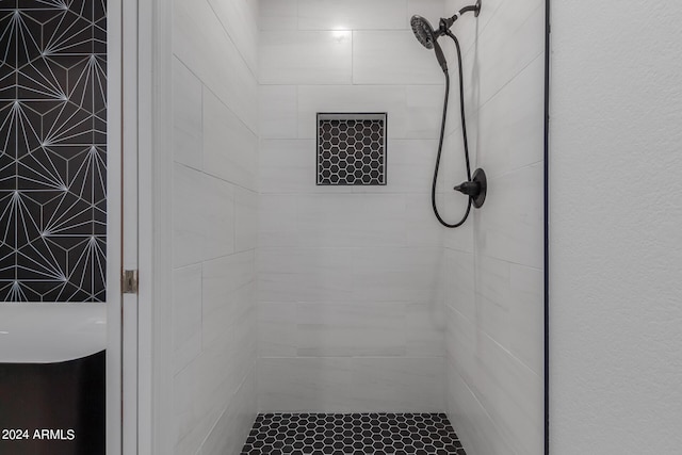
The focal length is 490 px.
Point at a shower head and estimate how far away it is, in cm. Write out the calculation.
Pixel: (428, 38)
Endpoints: (413, 16), (447, 71)
Apparent size = √((447 - 413)² + (71 - 16)²) = 65 px
Actual size ≈ 25.4 cm
Distance from the camera = focal length × actual size / apparent size = 490 × 25.4 / 65 = 191.5 cm
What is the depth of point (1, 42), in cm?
158.7
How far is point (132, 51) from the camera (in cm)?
130.2
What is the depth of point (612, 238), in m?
1.100
